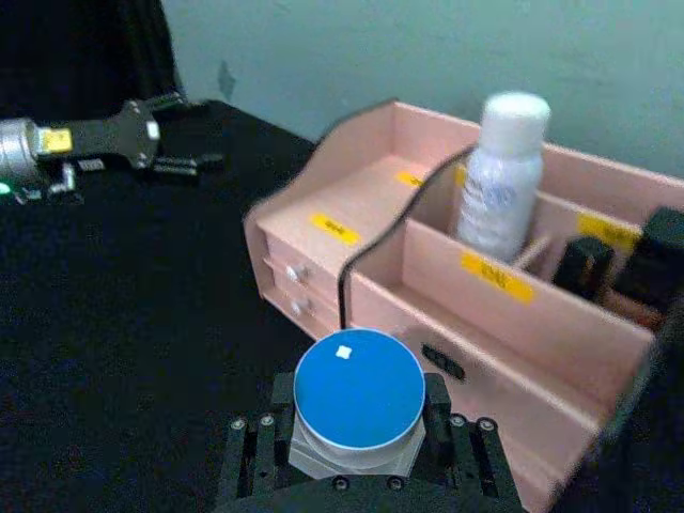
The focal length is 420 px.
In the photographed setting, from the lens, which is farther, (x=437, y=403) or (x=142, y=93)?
(x=142, y=93)

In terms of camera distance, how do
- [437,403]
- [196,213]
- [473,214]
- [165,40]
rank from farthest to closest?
[165,40] > [196,213] > [473,214] > [437,403]

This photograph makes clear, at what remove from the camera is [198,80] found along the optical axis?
35.31 inches

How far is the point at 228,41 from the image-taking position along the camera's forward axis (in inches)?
29.02

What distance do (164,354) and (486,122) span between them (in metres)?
0.302

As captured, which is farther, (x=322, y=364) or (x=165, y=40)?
(x=165, y=40)

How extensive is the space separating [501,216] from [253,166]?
0.436 m

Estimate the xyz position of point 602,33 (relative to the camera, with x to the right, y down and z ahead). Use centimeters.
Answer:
(20.6, -17.5, 32.6)

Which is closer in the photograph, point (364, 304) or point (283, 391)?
point (283, 391)

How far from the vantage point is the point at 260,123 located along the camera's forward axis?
0.745 meters

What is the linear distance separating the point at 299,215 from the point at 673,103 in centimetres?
29.8

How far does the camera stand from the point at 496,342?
0.945 feet

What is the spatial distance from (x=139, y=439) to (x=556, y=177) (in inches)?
14.19

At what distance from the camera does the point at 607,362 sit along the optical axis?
232 mm

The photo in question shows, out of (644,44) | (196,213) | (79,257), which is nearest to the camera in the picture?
(644,44)

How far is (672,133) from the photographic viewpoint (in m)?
0.322

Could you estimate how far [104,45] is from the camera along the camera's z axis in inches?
32.91

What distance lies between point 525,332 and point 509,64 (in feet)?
0.863

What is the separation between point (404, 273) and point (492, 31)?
248 millimetres

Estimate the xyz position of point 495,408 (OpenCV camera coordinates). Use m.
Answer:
(0.087, 0.085, 0.232)

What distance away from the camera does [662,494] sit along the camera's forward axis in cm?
24.7

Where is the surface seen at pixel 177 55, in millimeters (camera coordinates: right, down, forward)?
(-353, -441, 913)

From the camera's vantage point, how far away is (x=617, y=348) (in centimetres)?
22.4
